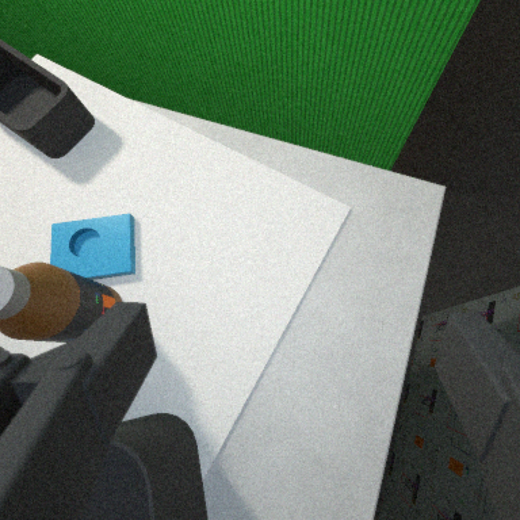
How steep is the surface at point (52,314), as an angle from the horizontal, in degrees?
59°

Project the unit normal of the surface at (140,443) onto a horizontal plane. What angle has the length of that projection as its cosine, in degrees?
0°

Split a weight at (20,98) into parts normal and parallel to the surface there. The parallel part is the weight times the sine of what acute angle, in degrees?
0°

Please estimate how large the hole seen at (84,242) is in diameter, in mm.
28 millimeters

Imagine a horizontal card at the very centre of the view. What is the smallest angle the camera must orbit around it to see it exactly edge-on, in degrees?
73°

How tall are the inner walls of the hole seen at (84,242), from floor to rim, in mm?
8 millimeters

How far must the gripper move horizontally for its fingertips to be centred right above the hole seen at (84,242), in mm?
210 millimeters

